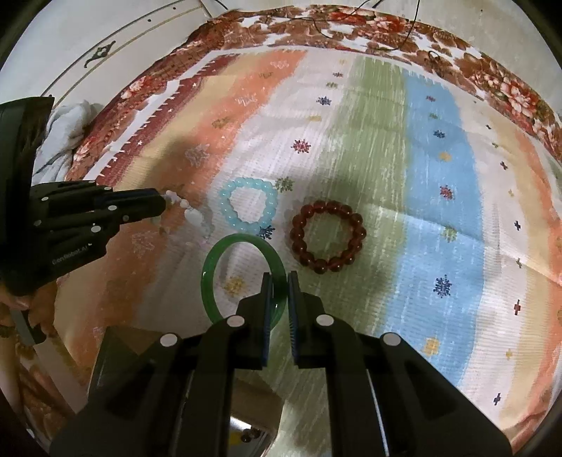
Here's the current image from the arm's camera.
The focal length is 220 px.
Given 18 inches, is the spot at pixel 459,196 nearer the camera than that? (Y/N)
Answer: Y.
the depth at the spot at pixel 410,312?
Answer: Around 6 inches.
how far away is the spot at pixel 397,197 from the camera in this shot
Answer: Around 8 inches.
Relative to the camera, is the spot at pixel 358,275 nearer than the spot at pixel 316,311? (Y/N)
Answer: N.
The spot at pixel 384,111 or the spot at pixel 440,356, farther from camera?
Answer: The spot at pixel 384,111.
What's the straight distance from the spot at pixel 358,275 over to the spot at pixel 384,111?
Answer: Around 10 inches.
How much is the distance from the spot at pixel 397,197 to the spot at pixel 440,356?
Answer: Around 7 inches.
